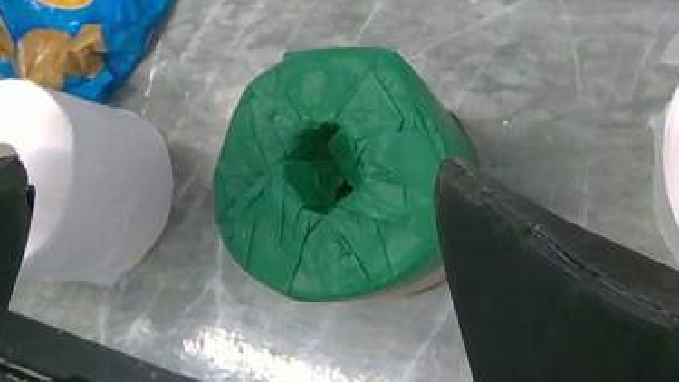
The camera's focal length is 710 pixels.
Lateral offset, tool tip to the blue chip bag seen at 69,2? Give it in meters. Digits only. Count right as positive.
-0.133
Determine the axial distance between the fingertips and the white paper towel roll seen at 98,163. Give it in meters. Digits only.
0.143
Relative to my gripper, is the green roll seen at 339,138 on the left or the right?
right
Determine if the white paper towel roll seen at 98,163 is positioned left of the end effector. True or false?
True.
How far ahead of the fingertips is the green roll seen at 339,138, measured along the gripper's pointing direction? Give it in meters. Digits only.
0.101
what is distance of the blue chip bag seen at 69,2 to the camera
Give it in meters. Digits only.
0.522
